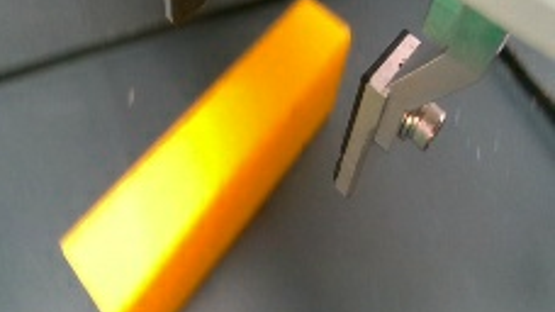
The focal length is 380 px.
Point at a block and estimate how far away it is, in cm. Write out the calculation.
Position in the image: (149, 242)
Endpoints: (95, 304), (350, 35)
Size in the image = √((350 - 95)² + (304 - 35)²) = 371 px
True size ≈ 14.9 cm
Distance = focal length · true size / size in the image = 380 · 14.9 / 371 = 15.3 cm
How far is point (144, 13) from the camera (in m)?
0.247
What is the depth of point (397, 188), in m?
0.211
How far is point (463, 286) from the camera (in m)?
0.188
